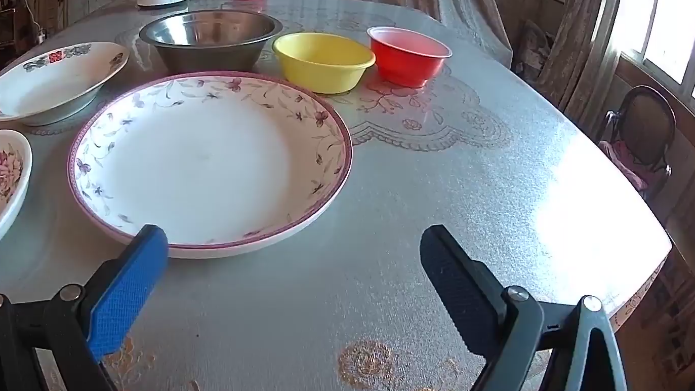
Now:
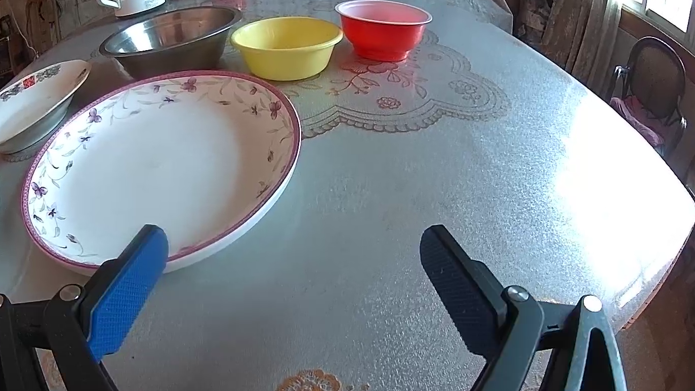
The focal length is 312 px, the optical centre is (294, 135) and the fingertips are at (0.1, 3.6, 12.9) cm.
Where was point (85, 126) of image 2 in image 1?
[127, 109]
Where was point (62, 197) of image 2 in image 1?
[105, 176]
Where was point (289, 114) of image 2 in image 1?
[337, 124]
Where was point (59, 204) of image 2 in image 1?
[104, 183]
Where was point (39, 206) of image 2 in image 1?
[85, 183]
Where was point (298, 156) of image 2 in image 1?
[351, 162]
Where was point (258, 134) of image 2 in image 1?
[304, 138]
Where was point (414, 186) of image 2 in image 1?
[436, 198]
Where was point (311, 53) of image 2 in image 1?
[347, 72]
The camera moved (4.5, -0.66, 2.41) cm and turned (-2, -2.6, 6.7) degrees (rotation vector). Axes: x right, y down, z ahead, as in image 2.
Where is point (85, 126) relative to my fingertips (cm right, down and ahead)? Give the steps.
In image 1: (127, 109)
Lens distortion: too large to triangulate
Estimated depth ~ 22.9 cm
Right of the camera ~ -18.3 cm
Down from the camera ~ -0.8 cm
From the fingertips = (right, down, depth) - fingertips = (-18.3, -0.8, 22.9) - (0.1, 3.6, 12.9) = (-18.4, -4.4, 10.0) cm
Is that point where the fingertips would close? no
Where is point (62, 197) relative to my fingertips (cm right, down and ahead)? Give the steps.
In image 1: (105, 176)
Lens distortion: too large to triangulate
Estimated depth ~ 17.5 cm
Right of the camera ~ -16.7 cm
Down from the camera ~ 4.4 cm
From the fingertips = (right, down, depth) - fingertips = (-16.7, 4.4, 17.5) - (0.1, 3.6, 12.9) = (-16.8, 0.8, 4.6) cm
Is that point where the fingertips would close? no
